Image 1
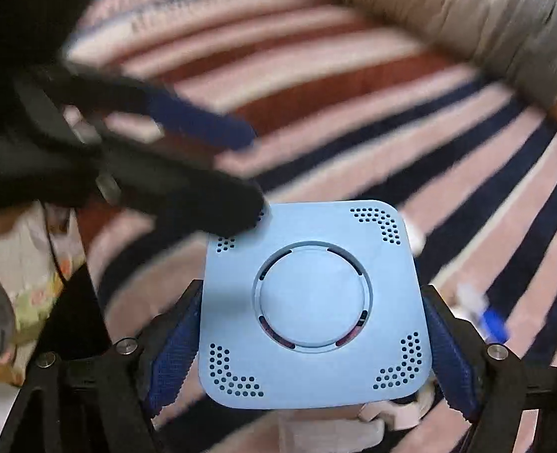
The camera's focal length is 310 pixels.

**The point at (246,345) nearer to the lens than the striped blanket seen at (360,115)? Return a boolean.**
True

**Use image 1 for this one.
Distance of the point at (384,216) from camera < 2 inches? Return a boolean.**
False

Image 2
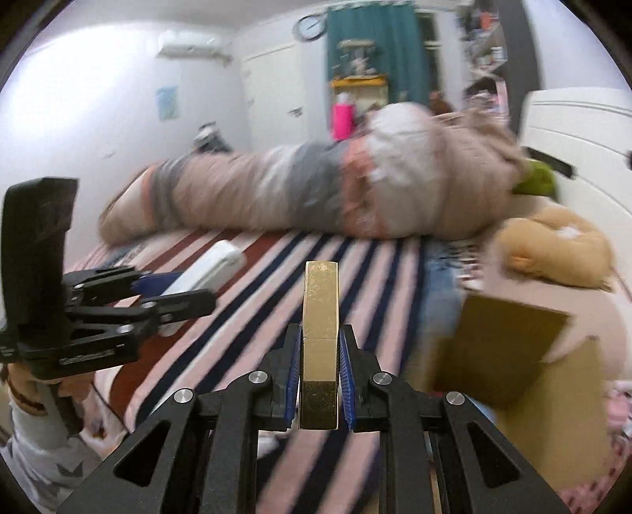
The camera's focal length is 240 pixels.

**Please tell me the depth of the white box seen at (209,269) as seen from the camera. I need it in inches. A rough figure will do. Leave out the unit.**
6

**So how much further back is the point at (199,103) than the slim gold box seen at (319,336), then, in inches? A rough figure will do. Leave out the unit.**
80

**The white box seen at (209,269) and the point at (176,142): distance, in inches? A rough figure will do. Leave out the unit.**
109

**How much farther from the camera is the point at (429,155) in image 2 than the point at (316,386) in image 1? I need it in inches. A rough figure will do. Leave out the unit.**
14

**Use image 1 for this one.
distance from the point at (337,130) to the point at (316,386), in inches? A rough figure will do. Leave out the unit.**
10

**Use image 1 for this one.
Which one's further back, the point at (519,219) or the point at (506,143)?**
point at (506,143)

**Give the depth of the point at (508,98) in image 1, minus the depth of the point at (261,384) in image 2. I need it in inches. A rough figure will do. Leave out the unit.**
11

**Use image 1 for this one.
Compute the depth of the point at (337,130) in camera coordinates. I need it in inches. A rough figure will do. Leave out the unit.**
11

